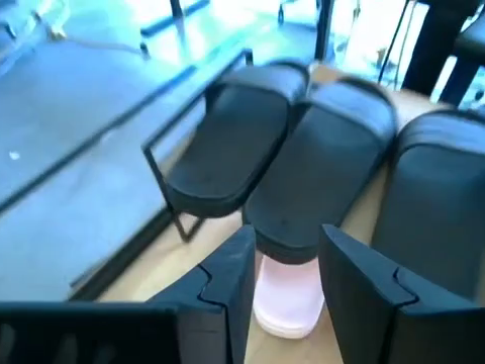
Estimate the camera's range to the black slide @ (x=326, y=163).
0.297m.
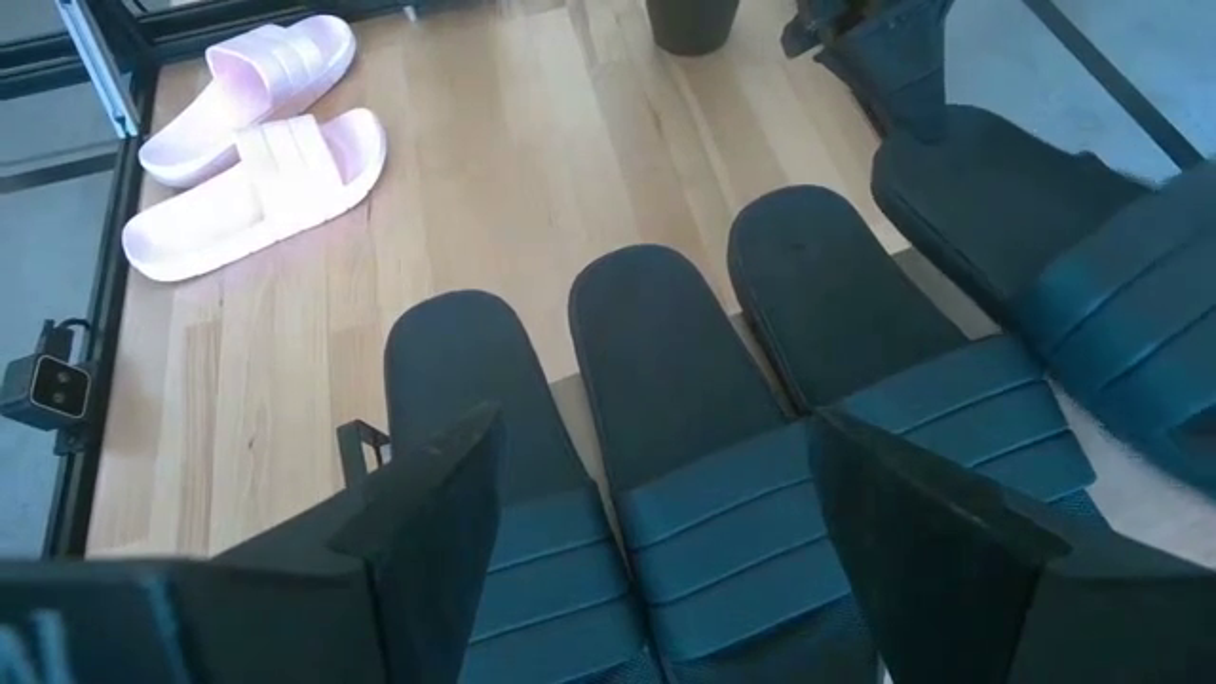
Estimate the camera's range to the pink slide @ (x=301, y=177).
0.549m.
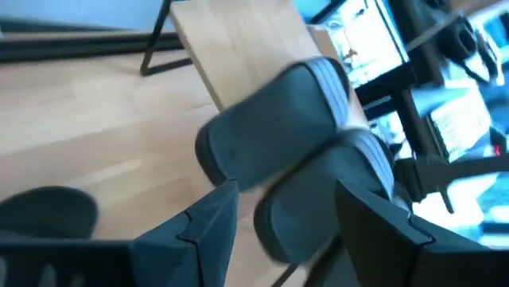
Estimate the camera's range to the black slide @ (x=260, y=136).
0.248m.
